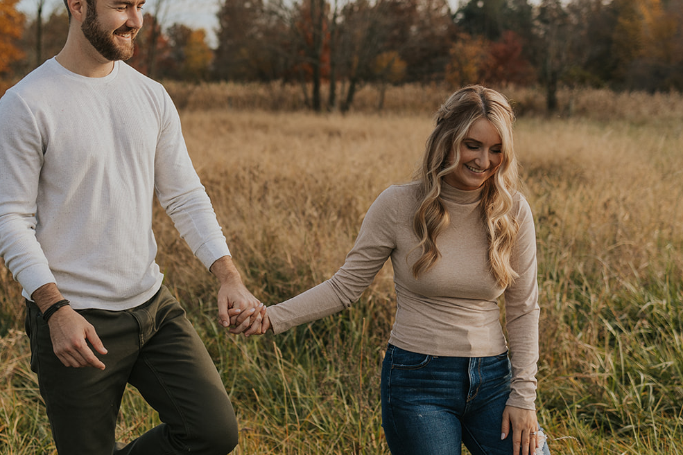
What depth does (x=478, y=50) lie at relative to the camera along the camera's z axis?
38.2m

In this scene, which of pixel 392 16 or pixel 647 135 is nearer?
pixel 647 135

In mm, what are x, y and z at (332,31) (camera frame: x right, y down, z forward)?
(-340, -6883, 22844)

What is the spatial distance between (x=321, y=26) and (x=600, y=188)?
17287 mm

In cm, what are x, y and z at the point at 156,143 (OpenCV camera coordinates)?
(-67, -31, 231)

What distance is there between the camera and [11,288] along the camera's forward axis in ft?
15.1

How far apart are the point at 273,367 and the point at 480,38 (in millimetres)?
42873

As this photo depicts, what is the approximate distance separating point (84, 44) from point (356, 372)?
2408 mm

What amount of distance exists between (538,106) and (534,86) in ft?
11.1

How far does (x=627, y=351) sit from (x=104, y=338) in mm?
3254

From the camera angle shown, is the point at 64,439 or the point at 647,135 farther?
the point at 647,135

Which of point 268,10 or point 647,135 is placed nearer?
point 647,135

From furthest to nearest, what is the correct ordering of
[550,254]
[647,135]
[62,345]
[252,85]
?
[252,85], [647,135], [550,254], [62,345]

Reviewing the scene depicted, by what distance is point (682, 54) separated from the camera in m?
37.8

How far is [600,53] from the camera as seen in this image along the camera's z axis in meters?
46.1

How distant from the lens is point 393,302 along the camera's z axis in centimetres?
421

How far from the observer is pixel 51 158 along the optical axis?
1.97 meters

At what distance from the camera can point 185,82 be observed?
29204 mm

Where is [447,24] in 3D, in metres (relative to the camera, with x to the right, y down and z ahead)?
(6.94, -13.47, 43.83)

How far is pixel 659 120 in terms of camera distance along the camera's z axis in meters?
19.1

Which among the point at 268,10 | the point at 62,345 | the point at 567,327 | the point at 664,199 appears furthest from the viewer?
the point at 268,10

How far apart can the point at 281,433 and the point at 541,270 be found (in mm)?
2552

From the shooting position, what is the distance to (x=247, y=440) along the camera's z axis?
3.16 m
